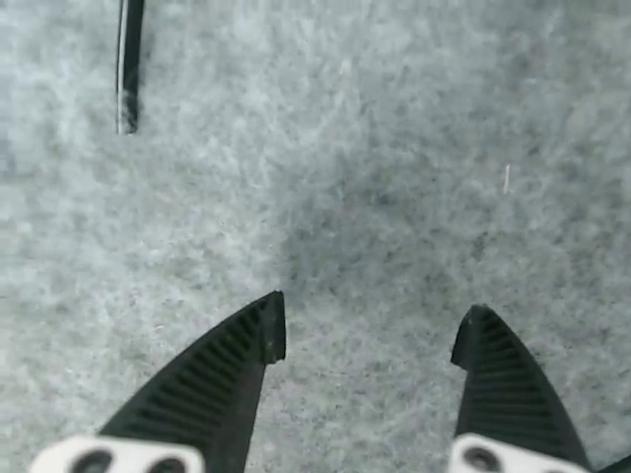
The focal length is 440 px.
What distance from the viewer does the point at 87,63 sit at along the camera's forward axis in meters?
0.110

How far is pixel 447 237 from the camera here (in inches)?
4.90

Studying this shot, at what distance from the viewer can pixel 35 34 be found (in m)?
0.108

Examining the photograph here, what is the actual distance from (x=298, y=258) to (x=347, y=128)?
0.038m

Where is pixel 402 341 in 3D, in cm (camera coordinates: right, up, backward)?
(2.4, -3.1, -13.4)

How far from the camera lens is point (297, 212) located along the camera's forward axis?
0.122 m

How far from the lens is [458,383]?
0.138m

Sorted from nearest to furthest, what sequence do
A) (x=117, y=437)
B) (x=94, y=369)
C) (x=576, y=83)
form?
(x=117, y=437)
(x=576, y=83)
(x=94, y=369)

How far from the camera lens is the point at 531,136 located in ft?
0.383

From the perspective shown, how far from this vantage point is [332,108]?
4.50 inches

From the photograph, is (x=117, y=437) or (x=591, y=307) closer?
(x=117, y=437)

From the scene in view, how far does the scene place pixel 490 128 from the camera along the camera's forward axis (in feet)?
0.381

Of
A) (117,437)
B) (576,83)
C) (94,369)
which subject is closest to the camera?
(117,437)

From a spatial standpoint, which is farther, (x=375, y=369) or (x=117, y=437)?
(x=375, y=369)

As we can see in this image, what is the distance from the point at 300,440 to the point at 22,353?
3.49 inches

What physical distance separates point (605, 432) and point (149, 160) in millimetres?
162

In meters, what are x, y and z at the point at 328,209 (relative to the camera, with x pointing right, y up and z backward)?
(0.001, 0.008, -0.122)

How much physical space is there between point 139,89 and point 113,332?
70mm

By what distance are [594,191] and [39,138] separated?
0.147 m

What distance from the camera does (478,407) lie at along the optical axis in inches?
3.43

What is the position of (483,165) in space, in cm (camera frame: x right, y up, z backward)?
(4.2, 1.9, -11.9)

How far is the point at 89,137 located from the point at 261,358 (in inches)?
2.83
